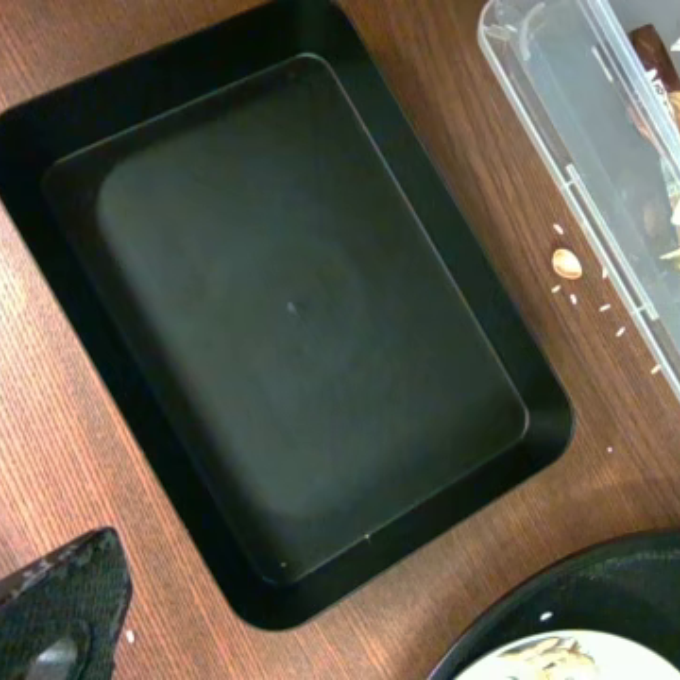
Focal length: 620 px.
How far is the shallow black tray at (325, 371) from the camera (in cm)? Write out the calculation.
True size ≈ 28.1 cm
Edge pixels: (142, 58), (423, 543)
Size in the image = √((423 − 142)² + (543 − 58)²) = 561 px
Depth = focal length × true size ÷ size in the image = 620 × 28.1 ÷ 561 = 31.1 cm
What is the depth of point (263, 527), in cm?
31.5
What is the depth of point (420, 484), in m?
0.332
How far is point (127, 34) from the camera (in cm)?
33.2
